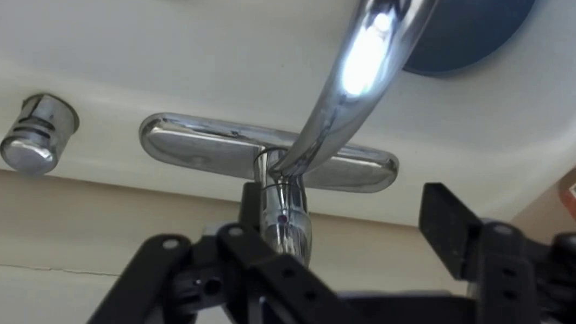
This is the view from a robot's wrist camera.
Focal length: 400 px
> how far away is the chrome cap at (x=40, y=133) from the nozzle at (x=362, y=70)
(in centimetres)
approx. 25.9 cm
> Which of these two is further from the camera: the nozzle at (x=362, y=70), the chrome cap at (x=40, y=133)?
the chrome cap
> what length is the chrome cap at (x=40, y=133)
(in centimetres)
approx. 6.6 cm
